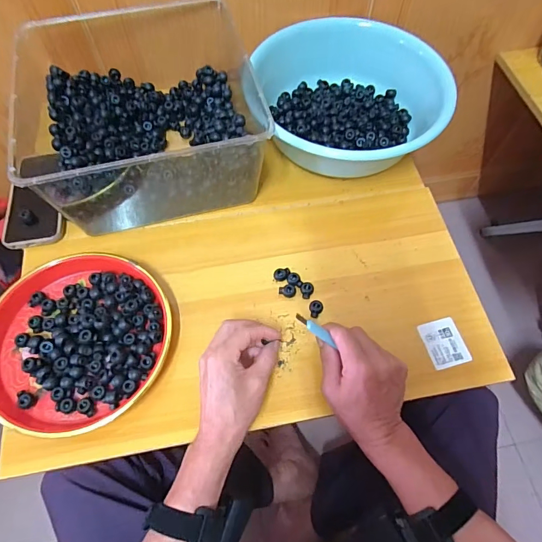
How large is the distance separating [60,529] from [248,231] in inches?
18.78

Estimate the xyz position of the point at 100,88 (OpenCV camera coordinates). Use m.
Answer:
(-0.253, -0.271, 0.584)

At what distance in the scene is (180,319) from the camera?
1.620ft

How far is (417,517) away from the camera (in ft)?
1.184

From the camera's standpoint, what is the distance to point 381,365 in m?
0.399

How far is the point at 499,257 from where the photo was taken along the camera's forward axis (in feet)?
3.419

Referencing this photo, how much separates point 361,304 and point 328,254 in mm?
83

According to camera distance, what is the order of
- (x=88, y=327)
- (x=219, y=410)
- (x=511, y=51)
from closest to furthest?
(x=219, y=410)
(x=88, y=327)
(x=511, y=51)

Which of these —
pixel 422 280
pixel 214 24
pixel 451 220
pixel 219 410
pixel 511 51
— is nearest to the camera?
pixel 219 410

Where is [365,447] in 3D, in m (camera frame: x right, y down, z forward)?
(0.100, 0.186, 0.404)

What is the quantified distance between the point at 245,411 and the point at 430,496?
192 mm

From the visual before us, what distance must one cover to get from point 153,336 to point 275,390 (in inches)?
6.24

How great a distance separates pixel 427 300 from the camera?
51.0 centimetres

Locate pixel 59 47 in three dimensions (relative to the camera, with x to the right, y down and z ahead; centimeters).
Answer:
(-30.9, -32.7, 57.5)

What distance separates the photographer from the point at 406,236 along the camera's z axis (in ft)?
1.787

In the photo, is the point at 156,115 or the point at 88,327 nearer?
the point at 88,327

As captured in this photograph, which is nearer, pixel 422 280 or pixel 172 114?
pixel 422 280

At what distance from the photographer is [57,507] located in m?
0.524

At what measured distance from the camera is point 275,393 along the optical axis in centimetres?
45.4

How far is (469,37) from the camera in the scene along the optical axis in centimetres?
66.2

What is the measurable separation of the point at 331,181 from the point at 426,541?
0.454 metres

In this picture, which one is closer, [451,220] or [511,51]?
[511,51]

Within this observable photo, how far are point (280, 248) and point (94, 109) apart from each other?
0.339m
